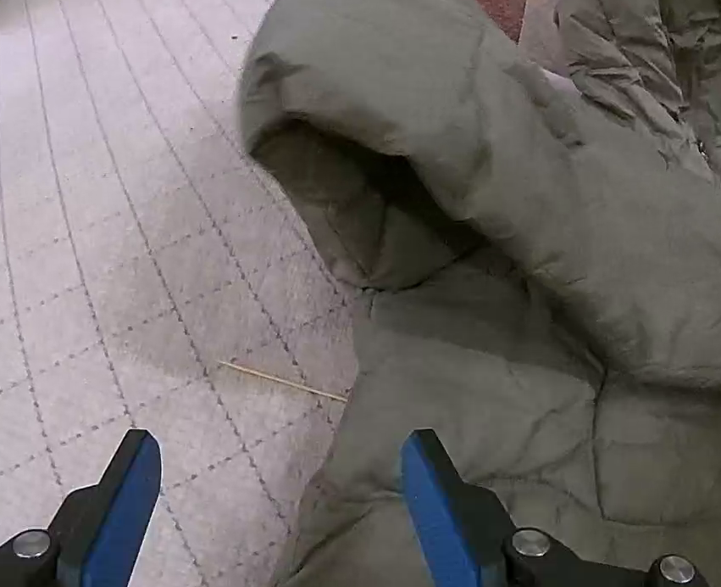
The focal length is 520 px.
Input: Let me know the depth of the surface at (101,27). Give it in cm.
Output: Approximately 36.9 cm
Input: Need to know if the surface at (596,366) is further from the camera than the surface at (615,514).
Output: Yes
Input: As seen in the photo, which lies farther from the camera: the surface at (296,405) or the surface at (348,450)?
Output: The surface at (296,405)
Input: Measure how far the surface at (534,425) and the surface at (101,27) are from each other. Give it in cm.
Output: Approximately 44.1 cm
